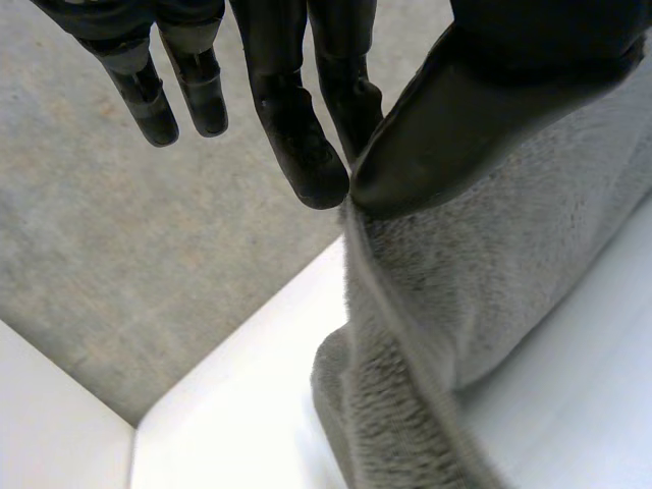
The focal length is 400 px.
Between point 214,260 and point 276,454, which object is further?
point 214,260

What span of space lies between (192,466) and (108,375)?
0.887ft

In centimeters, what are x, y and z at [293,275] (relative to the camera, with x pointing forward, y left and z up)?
(74.7, 6.2, -5.2)

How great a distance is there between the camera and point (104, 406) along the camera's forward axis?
62.9 centimetres

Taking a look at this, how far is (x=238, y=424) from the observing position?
1.578 ft

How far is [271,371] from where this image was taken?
531 mm

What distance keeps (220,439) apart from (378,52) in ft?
2.32

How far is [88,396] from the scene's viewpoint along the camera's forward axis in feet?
2.01

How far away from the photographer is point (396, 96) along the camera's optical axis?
78.9 centimetres

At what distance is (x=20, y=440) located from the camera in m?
0.44

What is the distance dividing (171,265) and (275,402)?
317 millimetres

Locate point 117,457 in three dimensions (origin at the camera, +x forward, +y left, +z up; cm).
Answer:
(55.2, 29.2, -29.3)

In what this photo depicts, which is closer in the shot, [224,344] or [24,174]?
[24,174]

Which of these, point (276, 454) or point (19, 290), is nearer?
point (276, 454)

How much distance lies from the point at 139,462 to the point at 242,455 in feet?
0.75

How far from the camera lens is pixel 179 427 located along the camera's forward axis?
559 mm

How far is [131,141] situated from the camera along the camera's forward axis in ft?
2.04
